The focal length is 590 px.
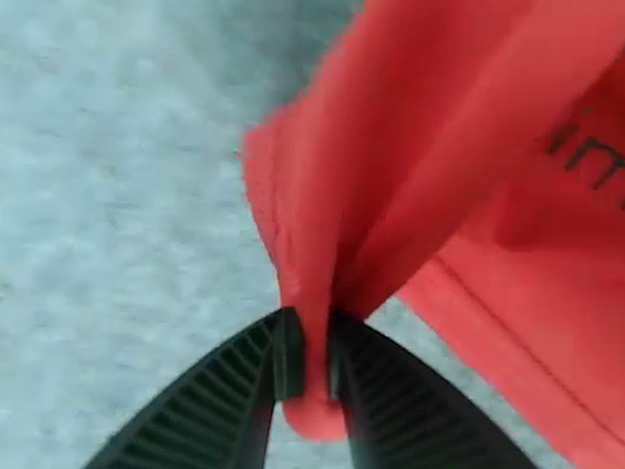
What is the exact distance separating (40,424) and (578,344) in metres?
0.209

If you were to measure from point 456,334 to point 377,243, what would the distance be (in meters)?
0.049

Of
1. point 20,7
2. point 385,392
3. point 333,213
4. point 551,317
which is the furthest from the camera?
point 20,7

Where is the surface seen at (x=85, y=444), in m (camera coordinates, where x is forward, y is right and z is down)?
(0.242, -0.090, 0.084)

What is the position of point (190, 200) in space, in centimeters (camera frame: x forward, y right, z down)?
(20.2, -4.2, -1.2)

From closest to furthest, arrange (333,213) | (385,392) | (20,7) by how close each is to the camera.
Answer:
(385,392)
(333,213)
(20,7)

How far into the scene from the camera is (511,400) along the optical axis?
0.544 feet

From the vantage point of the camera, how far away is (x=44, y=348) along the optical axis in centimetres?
23.7

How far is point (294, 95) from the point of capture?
0.601 feet

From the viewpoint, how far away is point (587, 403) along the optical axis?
0.156 m

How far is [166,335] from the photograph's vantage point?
0.713ft

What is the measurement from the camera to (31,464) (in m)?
0.253

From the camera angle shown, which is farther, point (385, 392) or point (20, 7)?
point (20, 7)

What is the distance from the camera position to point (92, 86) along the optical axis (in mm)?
205

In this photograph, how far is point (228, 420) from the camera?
97 mm

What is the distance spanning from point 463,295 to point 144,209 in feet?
0.373

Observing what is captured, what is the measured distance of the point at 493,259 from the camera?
15.7 centimetres

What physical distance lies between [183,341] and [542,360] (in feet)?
0.404

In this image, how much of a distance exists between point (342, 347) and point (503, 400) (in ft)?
0.251

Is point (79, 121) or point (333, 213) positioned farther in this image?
point (79, 121)

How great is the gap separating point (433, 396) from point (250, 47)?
0.419ft

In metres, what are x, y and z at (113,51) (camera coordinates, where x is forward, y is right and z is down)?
(0.200, -0.066, -0.061)

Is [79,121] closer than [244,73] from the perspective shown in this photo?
No
